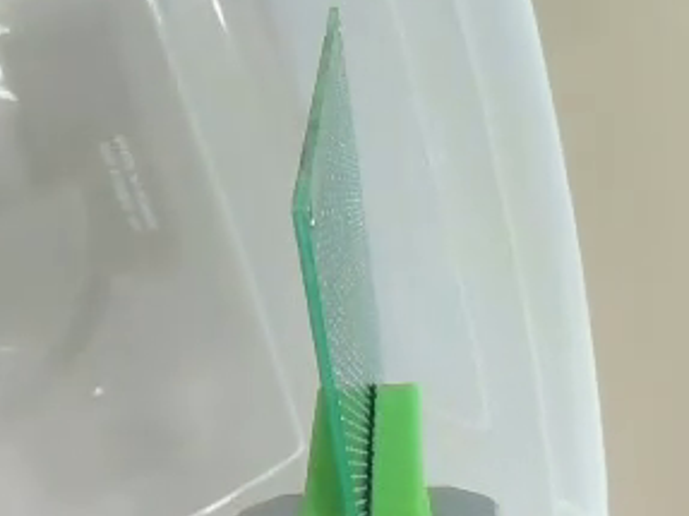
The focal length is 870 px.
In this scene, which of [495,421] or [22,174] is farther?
[495,421]

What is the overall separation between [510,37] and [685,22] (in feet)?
0.685

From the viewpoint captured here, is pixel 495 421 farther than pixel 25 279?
Yes

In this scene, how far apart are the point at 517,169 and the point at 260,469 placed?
0.521 ft

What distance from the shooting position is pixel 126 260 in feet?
0.834

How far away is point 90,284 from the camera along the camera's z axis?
0.251 metres

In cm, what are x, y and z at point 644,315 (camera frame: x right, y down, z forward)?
(13.6, 2.7, 37.9)

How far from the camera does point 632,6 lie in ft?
1.068

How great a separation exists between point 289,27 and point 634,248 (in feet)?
0.620

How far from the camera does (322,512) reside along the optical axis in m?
0.123

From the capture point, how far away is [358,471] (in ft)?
0.408

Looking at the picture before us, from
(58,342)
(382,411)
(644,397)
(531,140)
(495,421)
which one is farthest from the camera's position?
(644,397)

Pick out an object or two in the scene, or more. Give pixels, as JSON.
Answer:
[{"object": "held PCB", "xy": [344, 262]}]

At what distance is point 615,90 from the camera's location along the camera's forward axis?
13.09 inches

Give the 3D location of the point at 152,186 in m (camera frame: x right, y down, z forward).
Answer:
(-0.056, -0.021, 0.252)

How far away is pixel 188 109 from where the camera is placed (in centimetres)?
25.0

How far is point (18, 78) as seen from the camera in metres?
0.224

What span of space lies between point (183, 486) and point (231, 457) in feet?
0.063
